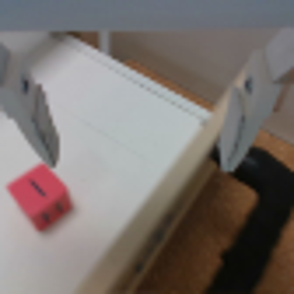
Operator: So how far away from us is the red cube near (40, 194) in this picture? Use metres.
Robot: About 0.288 meters from the camera.
